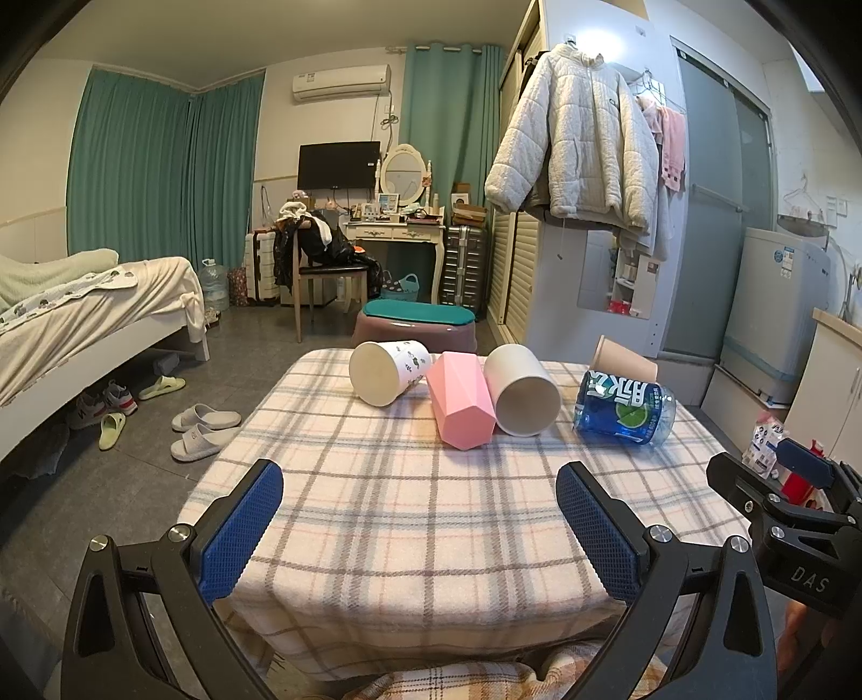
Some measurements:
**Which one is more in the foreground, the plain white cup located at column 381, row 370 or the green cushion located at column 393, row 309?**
Looks like the plain white cup.

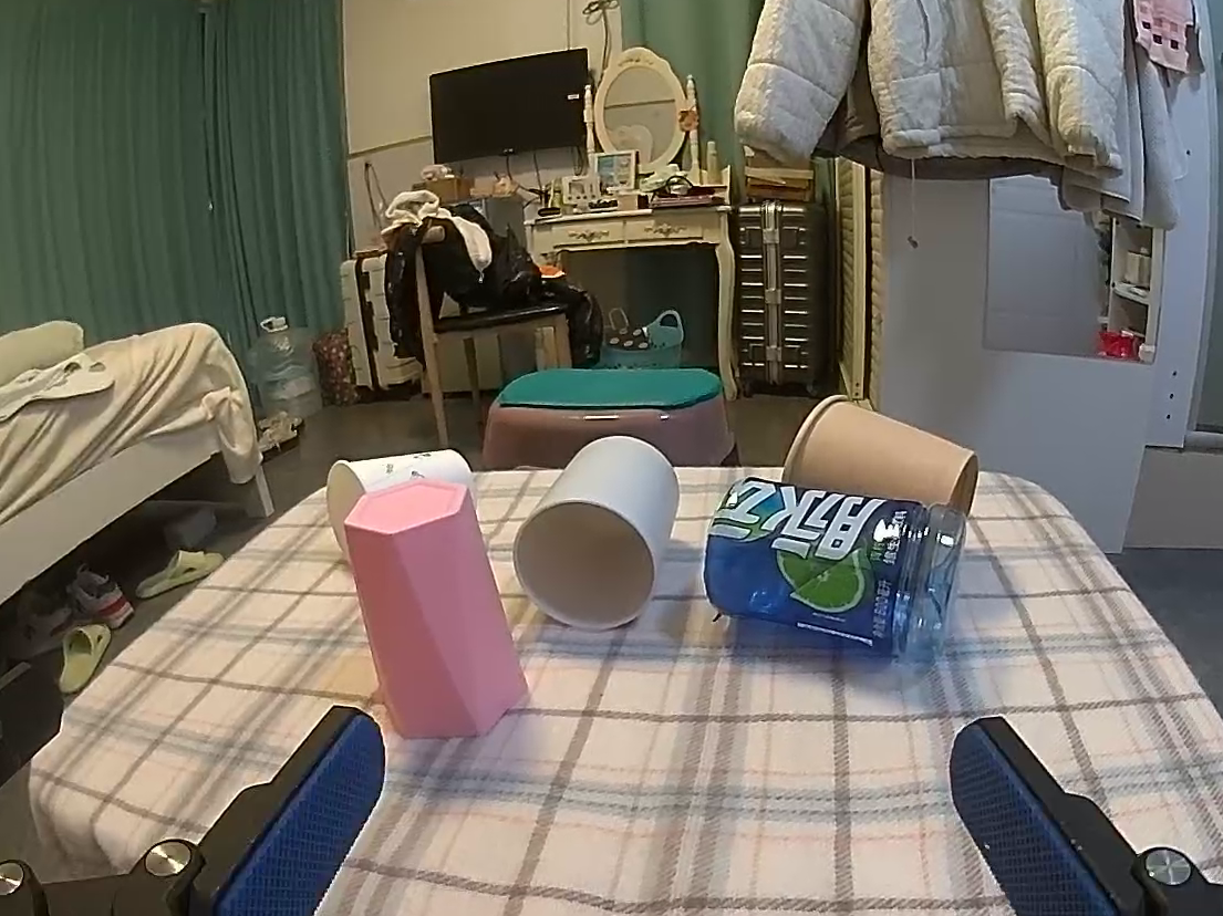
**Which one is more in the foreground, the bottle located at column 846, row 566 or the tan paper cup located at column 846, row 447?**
Looks like the bottle.

